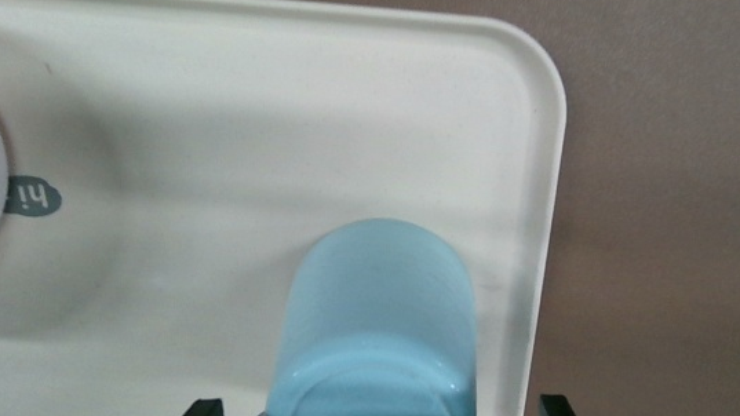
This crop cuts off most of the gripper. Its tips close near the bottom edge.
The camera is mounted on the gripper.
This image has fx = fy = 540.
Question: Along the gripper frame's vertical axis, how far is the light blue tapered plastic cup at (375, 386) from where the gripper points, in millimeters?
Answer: Up by 22 millimetres

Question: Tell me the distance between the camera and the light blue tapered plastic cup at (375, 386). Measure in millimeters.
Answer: 129 millimetres

